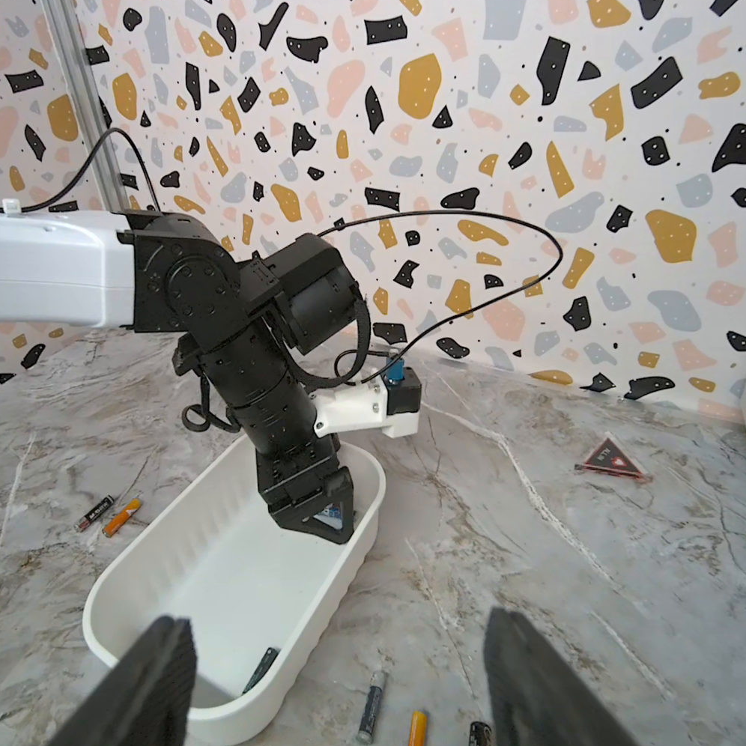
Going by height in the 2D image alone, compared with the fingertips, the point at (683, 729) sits lower.
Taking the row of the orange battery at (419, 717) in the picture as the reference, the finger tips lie above it.
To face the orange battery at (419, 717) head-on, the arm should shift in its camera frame down.
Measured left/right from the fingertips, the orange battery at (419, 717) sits 0.05 m right.
